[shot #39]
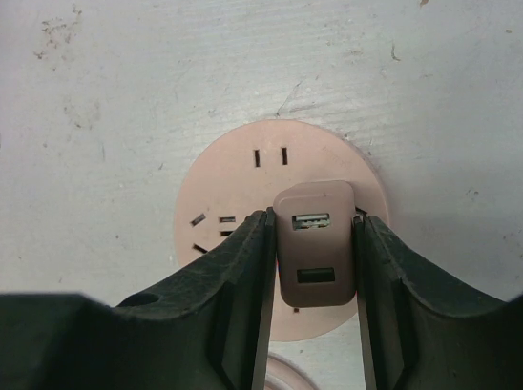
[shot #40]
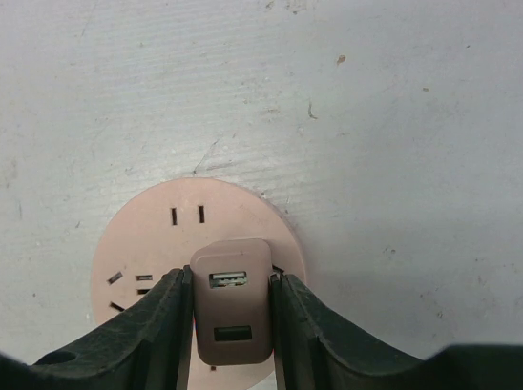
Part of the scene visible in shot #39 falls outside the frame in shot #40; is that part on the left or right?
left
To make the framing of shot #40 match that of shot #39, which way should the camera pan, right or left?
left
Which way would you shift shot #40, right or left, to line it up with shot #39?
right
